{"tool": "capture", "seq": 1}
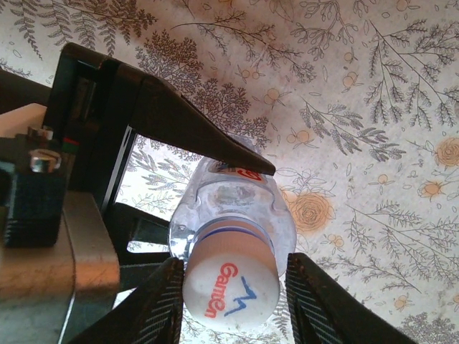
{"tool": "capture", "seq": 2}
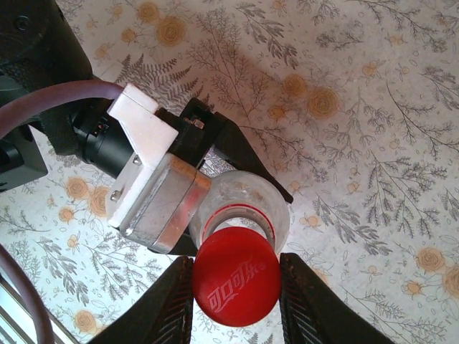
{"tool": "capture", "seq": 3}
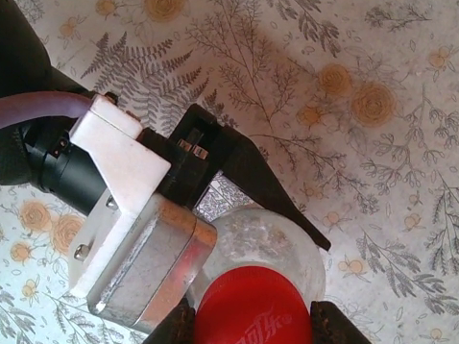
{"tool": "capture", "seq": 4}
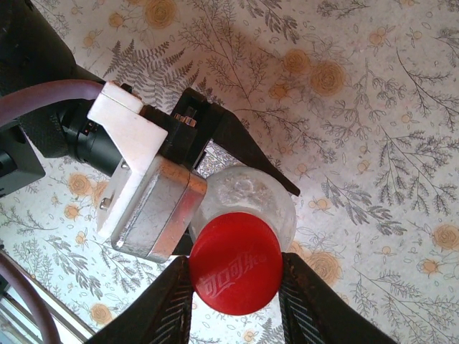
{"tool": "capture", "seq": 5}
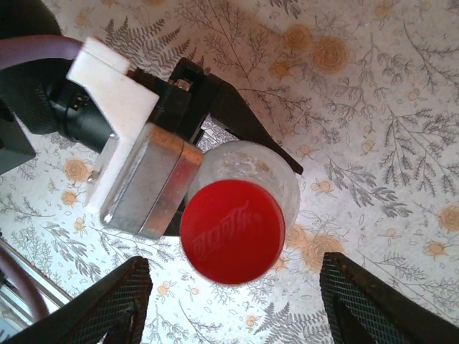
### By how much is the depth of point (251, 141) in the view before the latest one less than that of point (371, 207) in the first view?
10.0 cm

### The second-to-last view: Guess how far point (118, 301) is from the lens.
36.7 cm

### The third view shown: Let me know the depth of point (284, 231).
16.2 cm

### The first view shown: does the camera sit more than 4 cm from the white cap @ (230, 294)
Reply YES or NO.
YES

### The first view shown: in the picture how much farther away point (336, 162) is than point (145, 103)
15.3 cm

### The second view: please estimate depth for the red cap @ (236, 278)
9.0 cm

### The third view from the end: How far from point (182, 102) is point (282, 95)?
9.3 cm

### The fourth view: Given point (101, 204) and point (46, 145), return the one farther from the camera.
point (46, 145)

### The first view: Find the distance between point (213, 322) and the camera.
9.1 cm

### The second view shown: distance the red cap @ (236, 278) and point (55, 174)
37.2 cm

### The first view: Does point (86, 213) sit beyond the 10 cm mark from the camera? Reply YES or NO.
NO

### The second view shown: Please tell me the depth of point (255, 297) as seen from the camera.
8.9 cm

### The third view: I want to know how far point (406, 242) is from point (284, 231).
20.3 cm

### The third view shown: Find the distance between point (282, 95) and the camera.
33.9 cm

